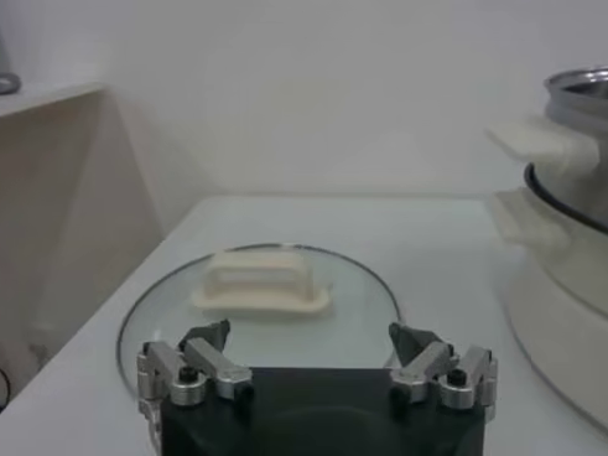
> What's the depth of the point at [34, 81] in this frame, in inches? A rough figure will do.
27 in
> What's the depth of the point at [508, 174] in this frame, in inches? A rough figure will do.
25 in
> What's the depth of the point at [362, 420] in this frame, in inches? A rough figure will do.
5 in
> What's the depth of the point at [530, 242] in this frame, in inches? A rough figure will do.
11 in
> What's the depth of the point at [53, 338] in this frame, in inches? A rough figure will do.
38 in
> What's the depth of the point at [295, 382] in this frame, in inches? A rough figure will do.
6 in
